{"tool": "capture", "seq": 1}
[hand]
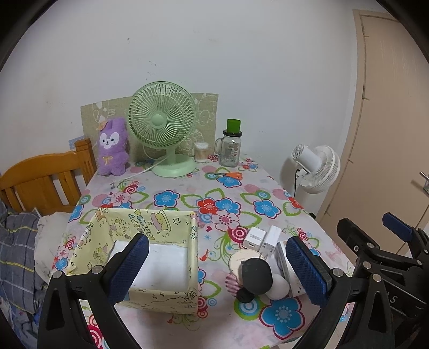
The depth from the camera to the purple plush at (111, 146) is 50.7 cm.
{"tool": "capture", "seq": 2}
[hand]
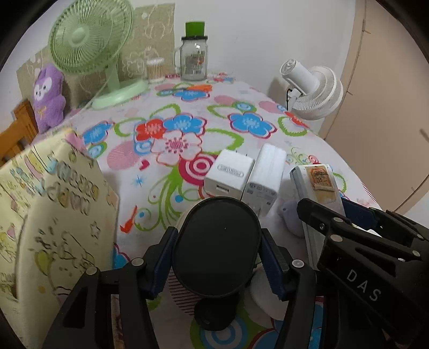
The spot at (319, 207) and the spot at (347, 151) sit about 118.8 cm from each other.
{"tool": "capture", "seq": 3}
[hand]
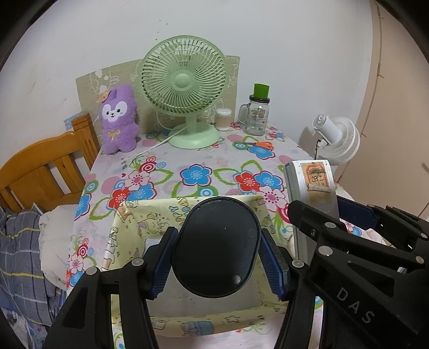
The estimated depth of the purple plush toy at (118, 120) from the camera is 40.5 cm.
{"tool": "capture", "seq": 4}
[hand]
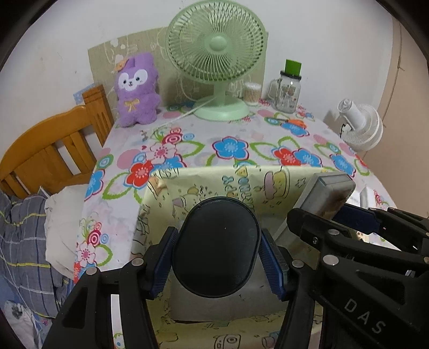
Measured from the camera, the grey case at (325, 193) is 8.8 cm away.
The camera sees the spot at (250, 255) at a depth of 9.9 cm.
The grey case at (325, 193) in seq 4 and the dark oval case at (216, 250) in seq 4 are 7.9 cm apart.
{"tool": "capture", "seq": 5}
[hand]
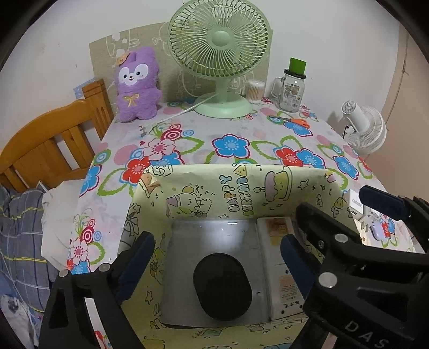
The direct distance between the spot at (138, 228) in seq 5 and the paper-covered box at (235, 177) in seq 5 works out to 9.6 cm.
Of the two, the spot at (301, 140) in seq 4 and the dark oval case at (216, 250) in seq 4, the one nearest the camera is the dark oval case at (216, 250) in seq 4.
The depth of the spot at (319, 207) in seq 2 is 10.5 cm.
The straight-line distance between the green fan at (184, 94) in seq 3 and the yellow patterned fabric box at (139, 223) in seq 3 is 29.3 cm.
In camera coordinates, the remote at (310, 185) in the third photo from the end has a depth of 11.8 cm.
